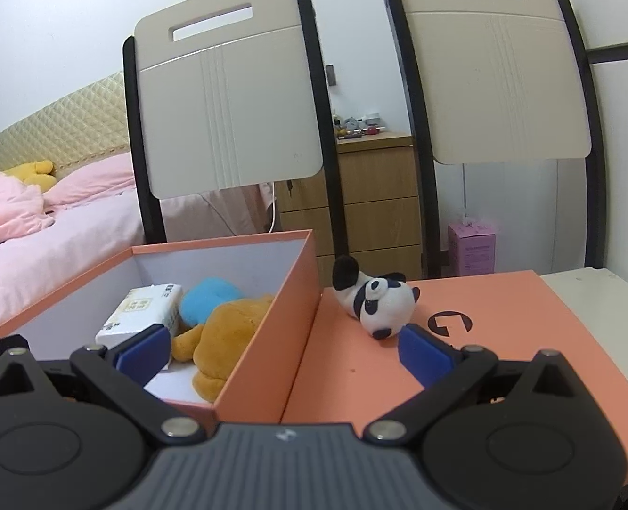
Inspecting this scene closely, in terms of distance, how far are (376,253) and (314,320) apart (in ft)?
2.134

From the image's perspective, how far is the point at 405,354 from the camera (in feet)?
0.411

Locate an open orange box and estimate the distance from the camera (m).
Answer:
[263,354], 0.232 m

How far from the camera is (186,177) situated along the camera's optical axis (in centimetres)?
52.4

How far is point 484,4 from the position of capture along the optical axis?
1.259 ft

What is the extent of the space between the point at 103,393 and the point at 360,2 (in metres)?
1.488

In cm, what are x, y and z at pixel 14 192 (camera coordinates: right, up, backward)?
(-86.8, 17.6, -73.5)

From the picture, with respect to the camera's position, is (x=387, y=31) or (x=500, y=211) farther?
(x=387, y=31)

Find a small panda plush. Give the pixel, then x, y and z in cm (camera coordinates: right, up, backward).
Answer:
(376, 304), at (5.9, -4.7, -32.5)

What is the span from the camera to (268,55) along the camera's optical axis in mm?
455

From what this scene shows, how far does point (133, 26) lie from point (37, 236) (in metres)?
1.233

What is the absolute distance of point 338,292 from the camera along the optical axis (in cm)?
37.8

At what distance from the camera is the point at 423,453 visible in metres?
0.050

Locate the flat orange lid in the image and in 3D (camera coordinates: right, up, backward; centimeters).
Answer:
(505,349), at (18.2, -9.0, -28.8)

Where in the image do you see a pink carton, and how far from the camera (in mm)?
(472,246), 1089 mm

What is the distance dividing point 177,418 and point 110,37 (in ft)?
5.827

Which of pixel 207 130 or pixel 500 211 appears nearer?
pixel 207 130

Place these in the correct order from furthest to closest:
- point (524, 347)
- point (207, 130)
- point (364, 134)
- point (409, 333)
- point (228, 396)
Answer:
1. point (364, 134)
2. point (207, 130)
3. point (524, 347)
4. point (228, 396)
5. point (409, 333)

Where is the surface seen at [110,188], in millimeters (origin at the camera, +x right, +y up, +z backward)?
(-610, 199, -918)

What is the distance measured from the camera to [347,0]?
111.7 cm

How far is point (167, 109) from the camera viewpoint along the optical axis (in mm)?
497

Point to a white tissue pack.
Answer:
[142, 314]
